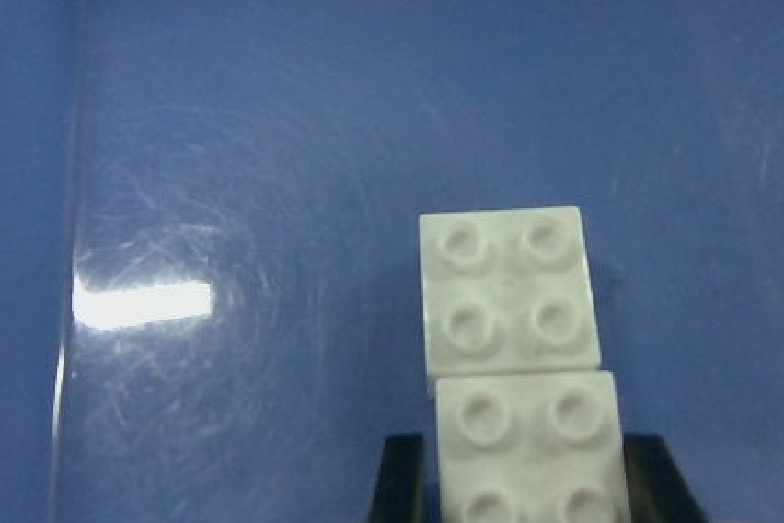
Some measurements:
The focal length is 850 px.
Question: How much should the hand move in the plane perpendicular to the gripper's axis to point right at the tray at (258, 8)?
Answer: 0.06 metres left / 0.10 metres up

Question: Estimate how far from the lens the block at (532, 455) is.
Answer: 0.14 metres

Question: Along the line the hand is pointing, how far ahead of the fingertips does the tray lie?
Answer: 0.06 metres

Question: Am I supposed to move up or down in my camera frame to point at the block at (532, 455)?
Answer: up

